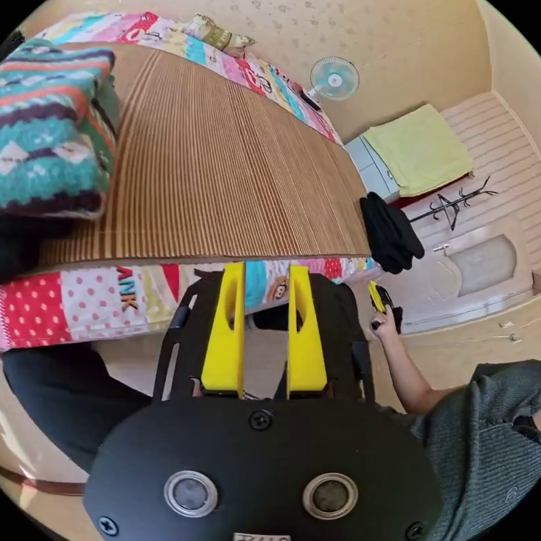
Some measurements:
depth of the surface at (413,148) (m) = 1.9
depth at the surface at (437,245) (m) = 2.3
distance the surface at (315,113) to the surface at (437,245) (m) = 2.5
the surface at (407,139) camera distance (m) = 1.9
